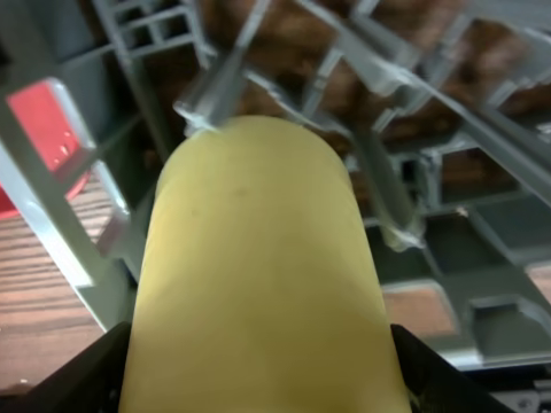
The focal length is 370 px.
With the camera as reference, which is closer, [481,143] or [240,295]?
[240,295]

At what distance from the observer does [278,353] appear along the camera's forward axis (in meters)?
0.068

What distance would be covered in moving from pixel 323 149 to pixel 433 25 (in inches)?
3.93

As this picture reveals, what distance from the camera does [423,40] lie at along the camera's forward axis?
169mm

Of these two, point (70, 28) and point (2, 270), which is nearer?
point (70, 28)

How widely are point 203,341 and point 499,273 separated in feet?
0.483

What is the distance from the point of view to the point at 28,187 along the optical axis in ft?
0.342

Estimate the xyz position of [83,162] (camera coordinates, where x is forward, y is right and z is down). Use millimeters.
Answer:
(130, -69, -16)

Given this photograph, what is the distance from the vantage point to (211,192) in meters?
0.090

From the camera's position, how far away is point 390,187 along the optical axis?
0.136 meters

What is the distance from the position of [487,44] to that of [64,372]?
199mm

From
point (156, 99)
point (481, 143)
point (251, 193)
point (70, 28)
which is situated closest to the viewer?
point (251, 193)

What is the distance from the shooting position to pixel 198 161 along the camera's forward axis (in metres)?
0.099

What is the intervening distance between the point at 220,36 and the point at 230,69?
44 millimetres

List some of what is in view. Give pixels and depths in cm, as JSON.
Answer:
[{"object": "cup", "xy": [260, 264], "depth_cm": 7.7}]

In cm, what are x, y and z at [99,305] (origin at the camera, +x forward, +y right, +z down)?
(13.2, -6.4, 3.6)

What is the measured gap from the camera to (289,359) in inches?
2.65

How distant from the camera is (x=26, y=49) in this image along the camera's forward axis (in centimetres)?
11.0
